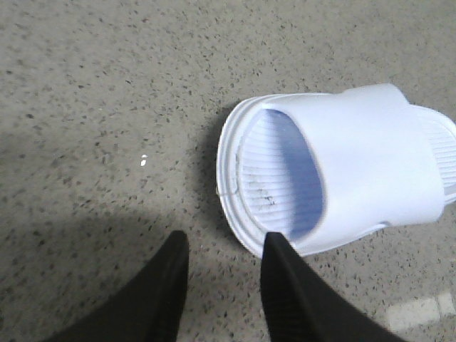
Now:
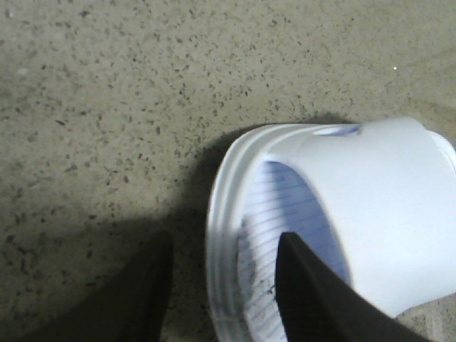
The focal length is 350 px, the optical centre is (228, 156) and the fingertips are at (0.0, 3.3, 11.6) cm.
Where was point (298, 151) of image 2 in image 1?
[289, 102]
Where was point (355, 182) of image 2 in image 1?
[333, 121]
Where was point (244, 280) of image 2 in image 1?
[244, 182]
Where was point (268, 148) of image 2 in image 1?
[267, 101]
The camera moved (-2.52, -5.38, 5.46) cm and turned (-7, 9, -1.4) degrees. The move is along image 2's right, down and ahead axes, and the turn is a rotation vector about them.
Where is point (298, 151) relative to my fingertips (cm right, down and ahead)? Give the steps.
Match in image 1: (289, 102)
Lens distortion: small
Corrected for the turn = (289, 102) rotated by (7, -9, 1.4) degrees = (236, 59)
Shift in y = 59 - 151 = -92 px
Pixels from centre = 59 - 156 = -97 px
Depth = (focal length · move down - pixels from centre · move ahead) / shift = (350 · (-5.38) - (-97) · 5.46) / (-92) = (-1883 - (-529.62)) / (-92) = -1353.38 / (-92) = 14.7 cm
Right of the camera = (x - centre x) · depth / focal length = (298 - 228) · 14.7 / 350 = 2.9 cm
Down from the camera = (y - centre y) · depth / focal length = (151 - 156) · 14.7 / 350 = -0.2 cm
Offset = (right, down, depth) - fingertips = (2.9, -0.2, 14.7) - (0.0, 3.3, 11.6) = (2.9, -3.5, 3.1) cm
Is that point where the fingertips would close? no
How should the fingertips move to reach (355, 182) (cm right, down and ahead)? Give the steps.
Match in image 1: (333, 121)
Lens distortion: small
Corrected for the turn = (333, 121) rotated by (7, -9, 1.4) degrees = (278, 81)
Shift in y = 81 - 182 = -101 px
Pixels from centre = 81 - 156 = -75 px
Depth = (focal length · move down - pixels from centre · move ahead) / shift = (350 · (-5.38) - (-75) · 5.46) / (-101) = (-1883 - (-409.5)) / (-101) = -1473.5 / (-101) = 14.6 cm
Right of the camera = (x - centre x) · depth / focal length = (355 - 228) · 14.6 / 350 = 5.3 cm
Down from the camera = (y - centre y) · depth / focal length = (182 - 156) · 14.6 / 350 = 1.1 cm
Offset = (right, down, depth) - fingertips = (5.3, 1.1, 14.6) - (0.0, 3.3, 11.6) = (5.3, -2.2, 3.0) cm
Is that point where the fingertips would close? no
